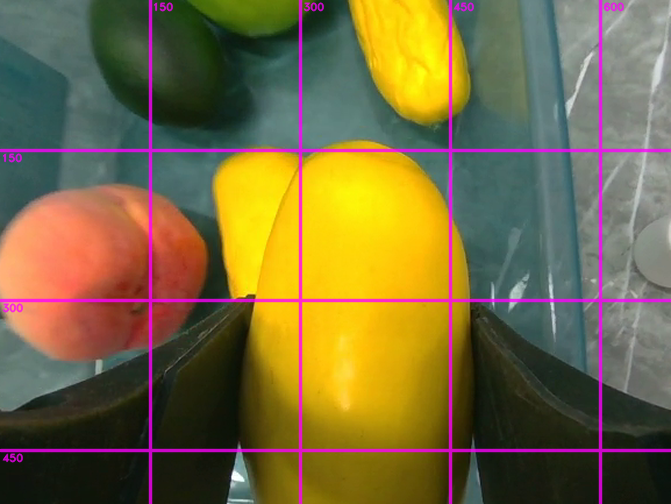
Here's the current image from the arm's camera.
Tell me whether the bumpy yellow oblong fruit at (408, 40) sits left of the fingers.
No.
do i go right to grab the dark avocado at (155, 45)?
No.
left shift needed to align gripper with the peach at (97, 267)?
Yes.
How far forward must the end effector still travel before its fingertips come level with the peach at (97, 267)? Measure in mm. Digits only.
35
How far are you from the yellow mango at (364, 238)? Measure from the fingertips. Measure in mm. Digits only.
39
